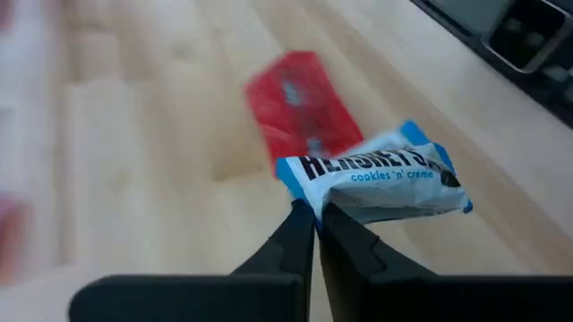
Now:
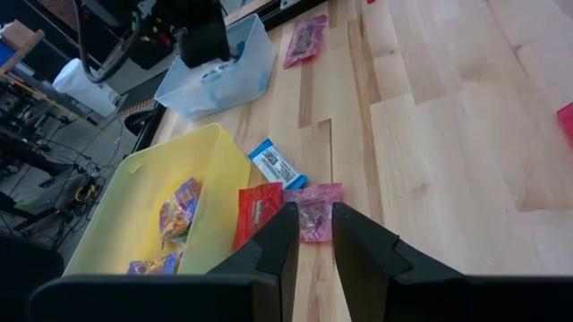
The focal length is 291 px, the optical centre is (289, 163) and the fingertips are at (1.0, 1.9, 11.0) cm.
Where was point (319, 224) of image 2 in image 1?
out of view
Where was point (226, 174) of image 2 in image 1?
out of view
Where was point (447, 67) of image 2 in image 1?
[159, 45]
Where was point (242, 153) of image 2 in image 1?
out of view
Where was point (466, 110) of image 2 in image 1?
[173, 89]
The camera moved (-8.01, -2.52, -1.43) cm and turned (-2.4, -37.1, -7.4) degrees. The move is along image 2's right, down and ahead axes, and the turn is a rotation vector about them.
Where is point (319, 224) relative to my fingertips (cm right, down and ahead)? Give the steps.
Match in image 1: out of view, so can't triangulate
Depth by eye ≈ 25.4 cm
Right of the camera = (x − centre x) × depth / focal length = (319 − 289) × 25.4 / 291 = 2.6 cm
Down from the camera = (y − centre y) × depth / focal length = (224 − 163) × 25.4 / 291 = 5.3 cm
Offset = (right, down, depth) − fingertips = (2.6, 5.3, 25.4) − (1.0, 1.9, 11.0) = (1.6, 3.4, 14.4) cm
Is that point where the fingertips would close? no
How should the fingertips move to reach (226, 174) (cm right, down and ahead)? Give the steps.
Match in image 1: out of view, so can't triangulate
Depth by eye ≈ 30.4 cm
Right of the camera = (x − centre x) × depth / focal length = (226 − 289) × 30.4 / 291 = -6.6 cm
Down from the camera = (y − centre y) × depth / focal length = (174 − 163) × 30.4 / 291 = 1.1 cm
Offset = (right, down, depth) − fingertips = (-6.6, 1.1, 30.4) − (1.0, 1.9, 11.0) = (-7.6, -0.8, 19.4) cm
Is that point where the fingertips would close? no
